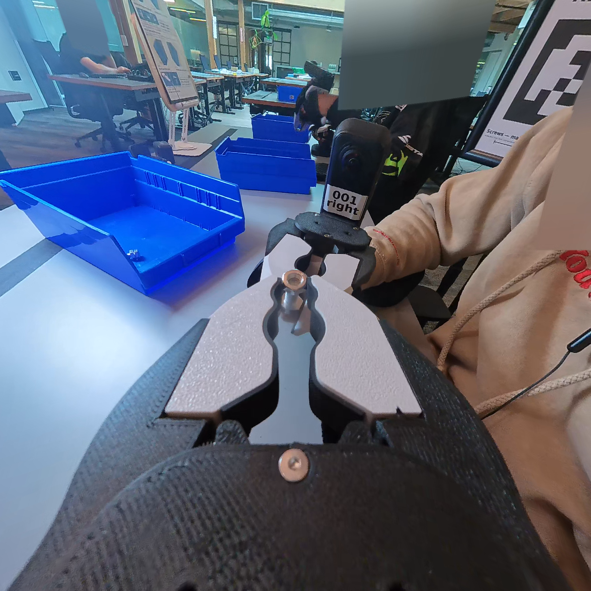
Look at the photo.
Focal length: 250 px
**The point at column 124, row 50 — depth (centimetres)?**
387.0 centimetres

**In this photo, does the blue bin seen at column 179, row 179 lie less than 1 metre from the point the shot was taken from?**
Yes

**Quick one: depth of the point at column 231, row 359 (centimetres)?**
7.8 centimetres

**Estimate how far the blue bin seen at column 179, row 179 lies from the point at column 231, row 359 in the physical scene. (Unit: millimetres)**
495 millimetres

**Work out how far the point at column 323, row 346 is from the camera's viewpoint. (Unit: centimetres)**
8.4 centimetres

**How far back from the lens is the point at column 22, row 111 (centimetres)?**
413.9 centimetres

